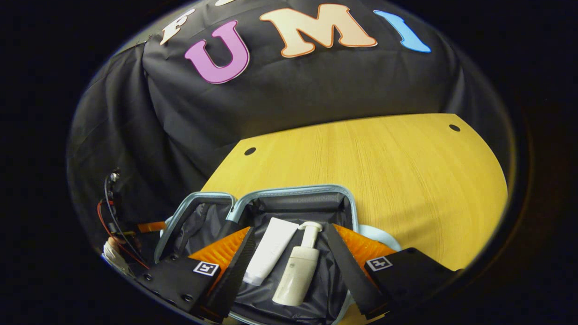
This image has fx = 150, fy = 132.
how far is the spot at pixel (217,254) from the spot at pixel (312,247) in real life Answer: roughly 17.3 centimeters
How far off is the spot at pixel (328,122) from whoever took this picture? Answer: That's 59.1 centimeters.
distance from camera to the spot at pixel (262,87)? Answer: About 50.1 centimeters from the camera.
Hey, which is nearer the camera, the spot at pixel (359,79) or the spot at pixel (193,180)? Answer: The closer one is the spot at pixel (359,79).
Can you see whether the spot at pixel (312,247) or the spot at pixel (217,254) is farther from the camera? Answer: My answer is the spot at pixel (312,247).
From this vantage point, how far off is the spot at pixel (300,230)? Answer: Roughly 26.1 centimeters.
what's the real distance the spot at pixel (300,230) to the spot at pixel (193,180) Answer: About 75.8 centimeters, straight-line.
